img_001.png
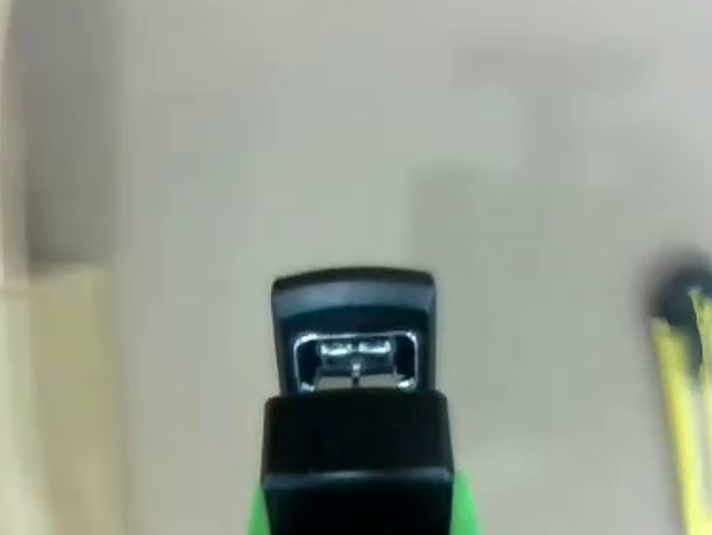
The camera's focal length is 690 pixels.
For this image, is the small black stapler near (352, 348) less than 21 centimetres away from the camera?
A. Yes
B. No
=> A.
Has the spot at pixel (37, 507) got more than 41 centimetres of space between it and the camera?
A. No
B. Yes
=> A.
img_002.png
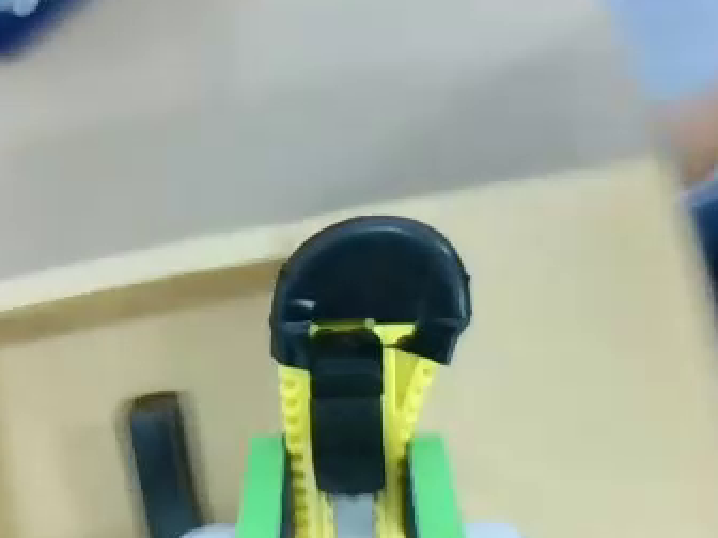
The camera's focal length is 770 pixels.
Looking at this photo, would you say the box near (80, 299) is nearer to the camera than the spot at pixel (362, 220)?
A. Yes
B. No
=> B.
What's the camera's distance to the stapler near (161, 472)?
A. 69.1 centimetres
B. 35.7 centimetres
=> B.
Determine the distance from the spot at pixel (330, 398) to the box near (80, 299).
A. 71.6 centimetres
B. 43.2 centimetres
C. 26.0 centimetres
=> C.
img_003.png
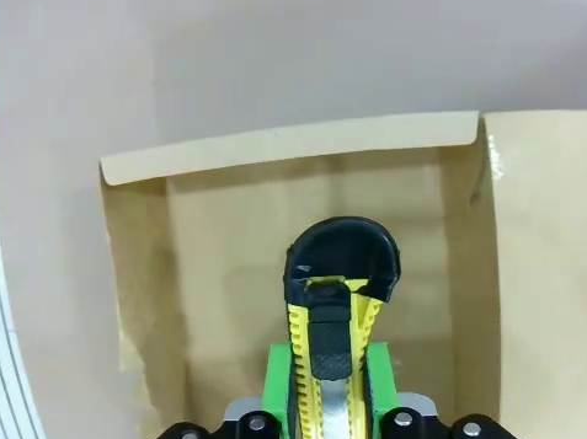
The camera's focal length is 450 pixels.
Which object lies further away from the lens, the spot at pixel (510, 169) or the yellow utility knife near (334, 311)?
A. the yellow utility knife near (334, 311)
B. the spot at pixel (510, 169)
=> B.
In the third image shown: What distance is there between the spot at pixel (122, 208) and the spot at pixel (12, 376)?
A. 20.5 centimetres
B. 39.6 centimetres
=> B.
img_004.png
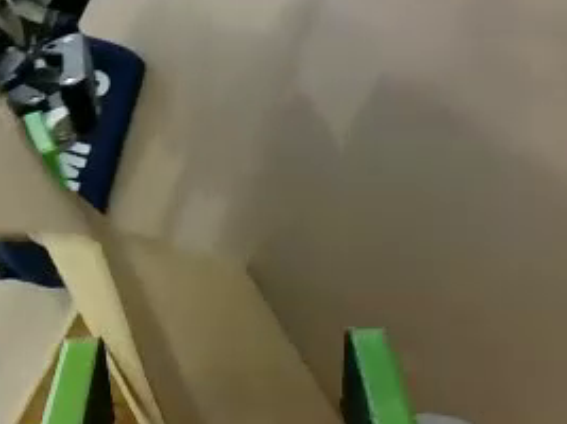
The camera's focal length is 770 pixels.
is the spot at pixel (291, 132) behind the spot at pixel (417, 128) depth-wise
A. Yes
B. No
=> A.
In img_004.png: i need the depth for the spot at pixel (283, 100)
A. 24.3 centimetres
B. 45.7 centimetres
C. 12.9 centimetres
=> B.
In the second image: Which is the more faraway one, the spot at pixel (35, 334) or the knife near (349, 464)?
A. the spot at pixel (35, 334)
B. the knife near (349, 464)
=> A.
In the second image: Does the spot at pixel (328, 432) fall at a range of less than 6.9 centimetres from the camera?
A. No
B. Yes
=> A.
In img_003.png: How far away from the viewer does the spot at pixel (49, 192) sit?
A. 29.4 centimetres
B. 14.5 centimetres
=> A.
